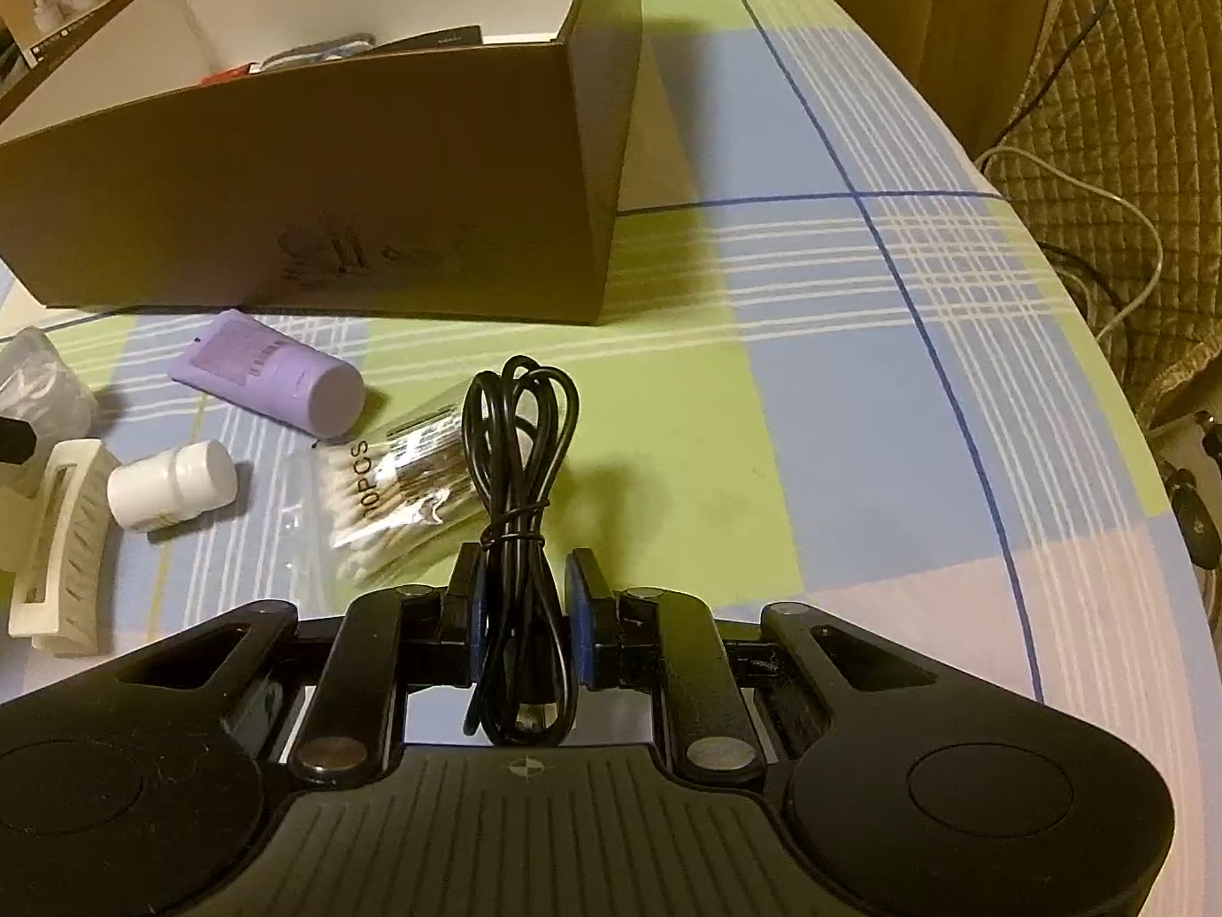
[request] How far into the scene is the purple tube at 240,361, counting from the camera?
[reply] approximately 24.2 cm
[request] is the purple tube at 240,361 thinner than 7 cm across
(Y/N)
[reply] Y
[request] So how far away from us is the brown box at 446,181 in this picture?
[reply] approximately 20.1 cm
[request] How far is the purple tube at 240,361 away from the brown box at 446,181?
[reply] approximately 11.0 cm
